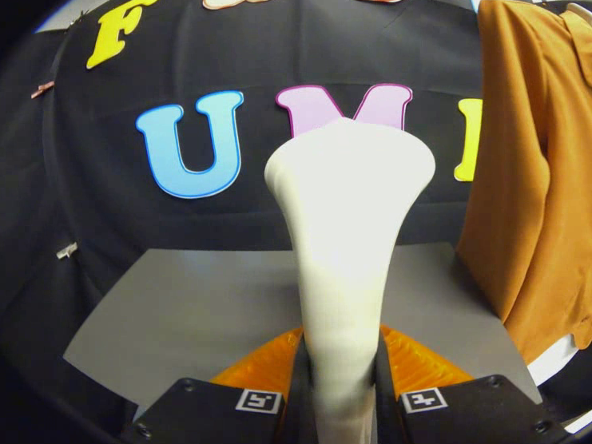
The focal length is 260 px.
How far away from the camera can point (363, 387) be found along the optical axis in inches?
3.86

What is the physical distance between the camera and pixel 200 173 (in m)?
0.709

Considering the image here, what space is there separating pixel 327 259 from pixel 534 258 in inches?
8.42

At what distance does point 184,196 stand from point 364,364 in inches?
29.76

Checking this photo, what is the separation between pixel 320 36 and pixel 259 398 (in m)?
0.780

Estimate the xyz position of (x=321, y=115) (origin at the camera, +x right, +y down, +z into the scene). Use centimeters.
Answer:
(5.8, -32.2, 63.6)

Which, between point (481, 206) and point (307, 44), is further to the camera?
point (307, 44)

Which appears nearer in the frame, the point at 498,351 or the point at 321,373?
the point at 321,373

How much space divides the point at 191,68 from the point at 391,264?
72.8 centimetres

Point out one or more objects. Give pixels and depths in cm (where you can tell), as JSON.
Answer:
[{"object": "white hanger", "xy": [590, 17]}, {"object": "black cloth wall", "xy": [66, 183]}, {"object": "orange-brown buttoned shirt", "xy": [562, 175], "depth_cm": 13.5}, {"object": "white garment steamer", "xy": [344, 239], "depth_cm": 11.3}, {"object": "grey tabletop", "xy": [186, 318], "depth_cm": 28.3}]

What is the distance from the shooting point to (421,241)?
0.795 m

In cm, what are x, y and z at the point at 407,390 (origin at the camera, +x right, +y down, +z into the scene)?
(3.6, 7.0, 6.8)

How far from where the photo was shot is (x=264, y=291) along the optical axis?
0.319 m

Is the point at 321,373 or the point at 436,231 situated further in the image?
the point at 436,231

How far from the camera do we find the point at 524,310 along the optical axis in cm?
18.5

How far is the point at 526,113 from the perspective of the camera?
13.0 cm

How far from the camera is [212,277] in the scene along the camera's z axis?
1.165 feet

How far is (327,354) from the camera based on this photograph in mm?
105
